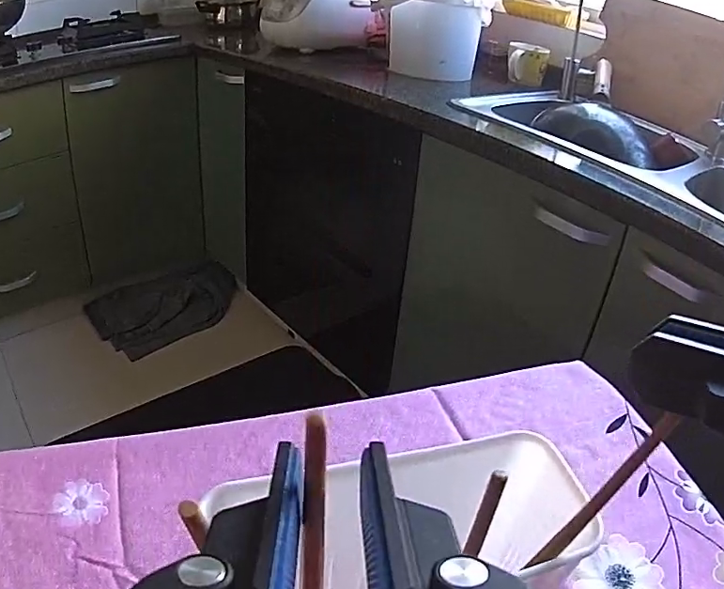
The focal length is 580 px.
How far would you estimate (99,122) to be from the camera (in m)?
1.43

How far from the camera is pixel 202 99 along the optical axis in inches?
61.77

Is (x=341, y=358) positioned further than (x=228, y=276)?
No

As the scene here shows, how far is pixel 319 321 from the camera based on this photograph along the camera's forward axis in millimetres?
1475

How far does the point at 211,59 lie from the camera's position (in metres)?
1.44

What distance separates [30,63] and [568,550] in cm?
161.2

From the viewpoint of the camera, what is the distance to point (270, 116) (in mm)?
1324

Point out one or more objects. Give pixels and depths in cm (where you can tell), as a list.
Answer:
- white holder (521, 457): 23.1 cm
- desk (33, 550): 31.0 cm
- upright chopstick (315, 504)
- stove (51, 44): 140.5 cm
- kitchen counter (333, 67): 121.3 cm

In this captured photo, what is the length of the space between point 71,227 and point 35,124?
0.34 metres

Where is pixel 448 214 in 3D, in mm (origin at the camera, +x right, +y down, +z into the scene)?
(150, -138, 988)

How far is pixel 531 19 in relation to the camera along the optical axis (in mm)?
1283

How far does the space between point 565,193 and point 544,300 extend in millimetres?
183

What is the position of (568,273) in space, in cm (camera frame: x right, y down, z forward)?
(30.9, -3.3, 82.7)

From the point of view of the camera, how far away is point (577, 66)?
1133mm

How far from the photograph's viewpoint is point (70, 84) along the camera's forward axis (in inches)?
51.82

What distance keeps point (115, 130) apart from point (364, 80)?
30.74 inches

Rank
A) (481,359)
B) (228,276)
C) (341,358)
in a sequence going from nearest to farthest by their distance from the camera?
(481,359)
(341,358)
(228,276)

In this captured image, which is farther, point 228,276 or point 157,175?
point 228,276
